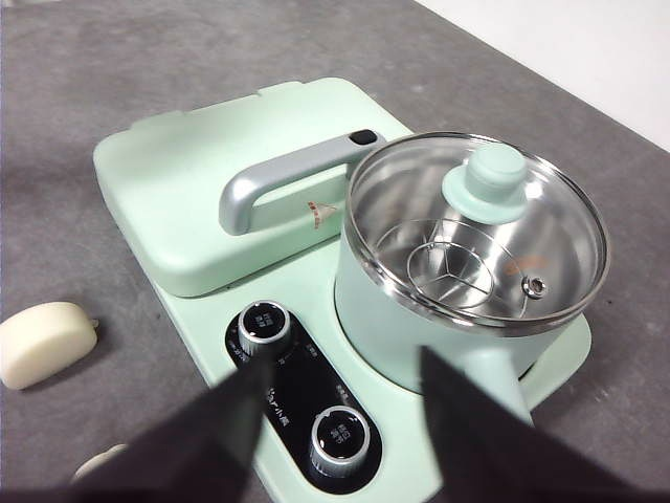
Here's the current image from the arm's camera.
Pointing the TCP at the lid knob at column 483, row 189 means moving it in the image up.
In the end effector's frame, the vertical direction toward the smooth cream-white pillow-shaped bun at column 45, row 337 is down.
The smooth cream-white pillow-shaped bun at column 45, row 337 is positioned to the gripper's left.
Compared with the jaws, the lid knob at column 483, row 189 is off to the right.
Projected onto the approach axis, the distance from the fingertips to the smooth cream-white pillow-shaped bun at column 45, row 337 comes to 16.9 cm.
